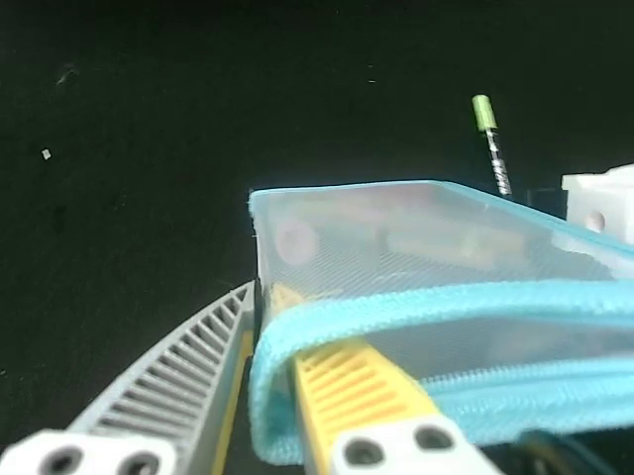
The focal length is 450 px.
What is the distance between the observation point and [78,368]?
0.945 feet

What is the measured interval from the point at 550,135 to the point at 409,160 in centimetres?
11.0

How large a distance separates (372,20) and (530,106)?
0.140 m

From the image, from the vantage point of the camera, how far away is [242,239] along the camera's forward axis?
31.3 cm

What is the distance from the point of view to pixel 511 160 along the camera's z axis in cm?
33.5

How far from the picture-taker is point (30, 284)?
0.992ft

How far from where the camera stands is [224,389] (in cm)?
9.9

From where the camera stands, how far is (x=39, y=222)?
1.030 ft

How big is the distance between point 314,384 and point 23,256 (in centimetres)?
29.0

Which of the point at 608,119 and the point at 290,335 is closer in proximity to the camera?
the point at 290,335

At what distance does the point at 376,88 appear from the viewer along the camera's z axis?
0.347 m

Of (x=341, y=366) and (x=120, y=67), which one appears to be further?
(x=120, y=67)

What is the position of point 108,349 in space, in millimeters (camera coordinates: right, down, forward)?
(-127, 76, 292)

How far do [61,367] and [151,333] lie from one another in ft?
0.189

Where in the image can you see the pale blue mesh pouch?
[416,257]

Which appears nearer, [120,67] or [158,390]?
[158,390]

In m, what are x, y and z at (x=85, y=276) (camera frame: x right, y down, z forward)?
(-0.148, 0.030, 0.304)

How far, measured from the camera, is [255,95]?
337 millimetres
